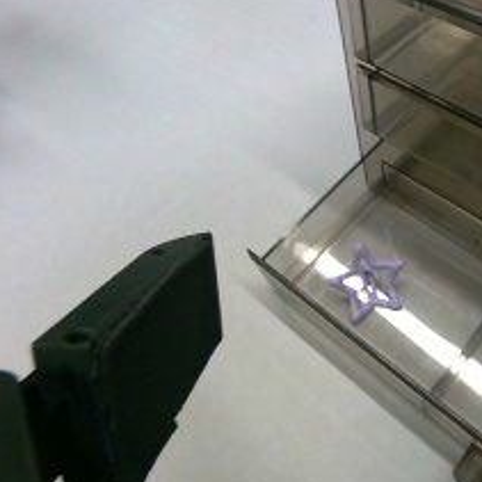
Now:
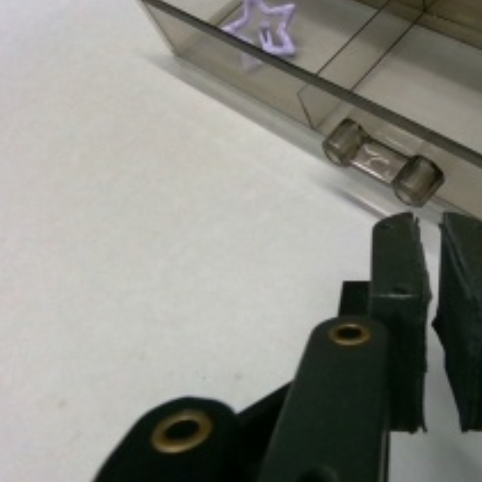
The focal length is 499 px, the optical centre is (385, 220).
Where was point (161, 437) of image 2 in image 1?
on the gripper
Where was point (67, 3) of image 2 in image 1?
[158, 199]
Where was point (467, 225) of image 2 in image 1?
out of view
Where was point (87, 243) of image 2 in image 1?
out of view
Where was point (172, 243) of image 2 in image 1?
out of view
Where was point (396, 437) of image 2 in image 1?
out of view
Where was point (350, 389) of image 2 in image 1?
on the gripper
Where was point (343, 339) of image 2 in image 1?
on the gripper
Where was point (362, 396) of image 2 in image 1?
on the gripper
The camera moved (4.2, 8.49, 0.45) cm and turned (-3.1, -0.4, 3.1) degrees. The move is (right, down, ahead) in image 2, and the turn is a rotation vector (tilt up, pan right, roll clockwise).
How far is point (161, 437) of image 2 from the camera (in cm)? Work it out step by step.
Match in image 1: it moves with the camera, so can't triangulate
Depth by eye ≈ 5.5 cm
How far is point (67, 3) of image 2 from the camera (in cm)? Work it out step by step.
Match in image 1: (158, 199)
Lens distortion: small
Corrected for the turn = (158, 199) rotated by (3.1, 0.4, -3.1) degrees = (160, 184)
Shift in y = 184 − 3 = 181 px
Pixels from centre = 184 − 220 = -36 px
Depth = (focal length × move down − pixels from centre × move ahead) / shift = (499 × 8.49 − (-36) × 0.45) / 181 = (4236.51 − (-16.2)) / 181 = 4252.71 / 181 = 23.5 cm
